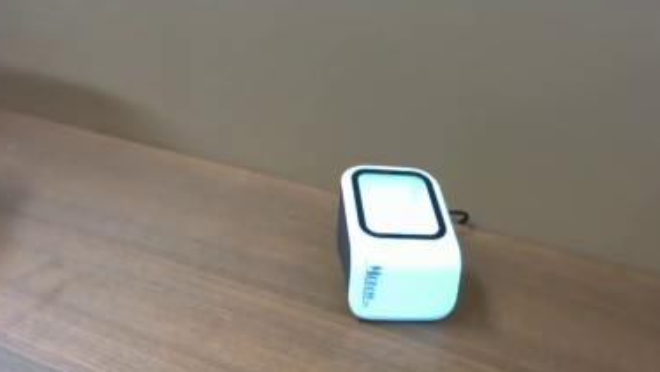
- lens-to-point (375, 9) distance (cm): 60.3
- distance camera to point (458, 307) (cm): 48.0
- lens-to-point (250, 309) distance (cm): 44.9
